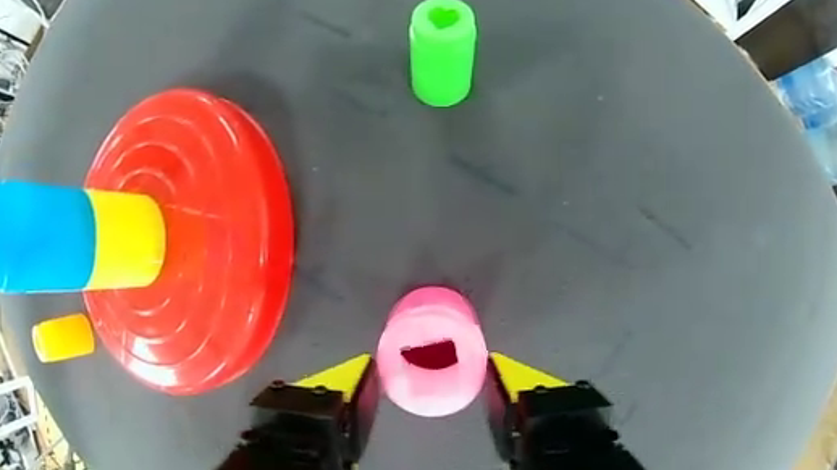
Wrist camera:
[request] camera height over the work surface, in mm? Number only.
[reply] 151
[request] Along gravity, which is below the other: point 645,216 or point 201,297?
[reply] point 645,216
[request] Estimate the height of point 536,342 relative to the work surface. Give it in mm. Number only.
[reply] 0
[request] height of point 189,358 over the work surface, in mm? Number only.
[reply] 22
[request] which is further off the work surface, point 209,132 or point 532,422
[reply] point 532,422
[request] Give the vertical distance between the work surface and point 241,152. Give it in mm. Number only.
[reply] 19
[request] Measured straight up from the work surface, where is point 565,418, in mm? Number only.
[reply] 74
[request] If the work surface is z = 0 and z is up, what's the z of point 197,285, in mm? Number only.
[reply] 22
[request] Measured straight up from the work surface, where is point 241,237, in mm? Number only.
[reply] 22
